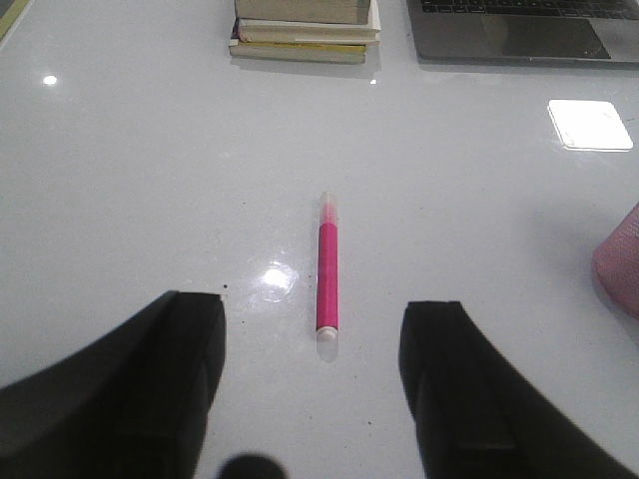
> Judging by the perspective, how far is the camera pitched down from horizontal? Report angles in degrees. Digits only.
54
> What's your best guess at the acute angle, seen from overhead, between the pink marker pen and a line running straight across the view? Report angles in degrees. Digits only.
89
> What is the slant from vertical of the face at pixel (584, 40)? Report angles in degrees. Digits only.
89
